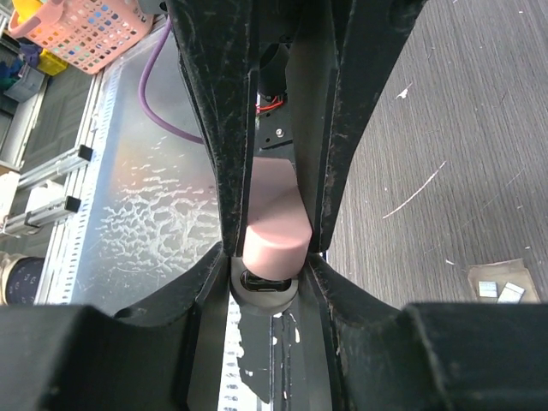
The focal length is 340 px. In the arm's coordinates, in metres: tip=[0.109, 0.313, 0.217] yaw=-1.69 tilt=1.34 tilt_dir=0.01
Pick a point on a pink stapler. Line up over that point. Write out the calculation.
Pink stapler: at (274, 218)
Going straight down, the gripper lands at: (374, 309)
Error right in the picture: about 0.025 m (as if seen from straight overhead; perspective puts the point's pixel left of the landing spot)
Error up in the picture: about -0.004 m
Picture right, in the arm's axes = (cos(yaw), sin(yaw)) = (cos(-1.69), sin(-1.69)) = (-0.119, -0.993)
Picture up, in the arm's axes = (-sin(yaw), cos(yaw)) = (0.993, -0.119)
Move = error right * picture right + error up * picture up = 0.025 * (-0.119, -0.993) + (-0.004) * (0.993, -0.119) = (-0.007, -0.024) m
Target = tip + move = (0.109, 0.313) + (-0.007, -0.024) = (0.102, 0.289) m
Length of the move = sqrt((-0.007)^2 + (-0.024)^2) = 0.025 m
Lined up before moving (within 0.02 m)? 0.025 >= 0.02, so no
